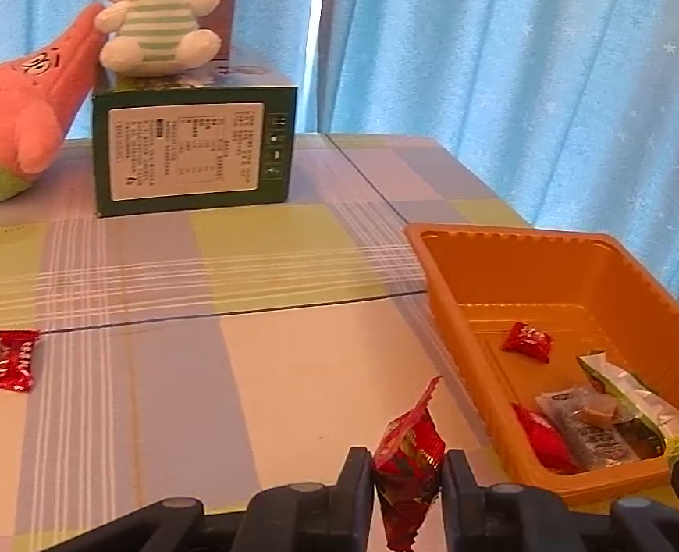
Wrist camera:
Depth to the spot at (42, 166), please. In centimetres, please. The spot at (42, 166) is at a depth of 52.6 centimetres.
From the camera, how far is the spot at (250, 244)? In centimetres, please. The spot at (250, 244) appears at a camera distance of 54.5 centimetres.
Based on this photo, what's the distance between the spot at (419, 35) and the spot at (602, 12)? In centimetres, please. The distance from the spot at (419, 35) to the spot at (602, 12) is 29.6 centimetres.
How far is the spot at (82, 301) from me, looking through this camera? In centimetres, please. The spot at (82, 301) is at a depth of 44.2 centimetres.
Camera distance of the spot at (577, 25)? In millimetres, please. The spot at (577, 25) lies at roughly 801 millimetres from the camera.
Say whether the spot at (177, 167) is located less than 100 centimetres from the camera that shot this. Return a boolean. true
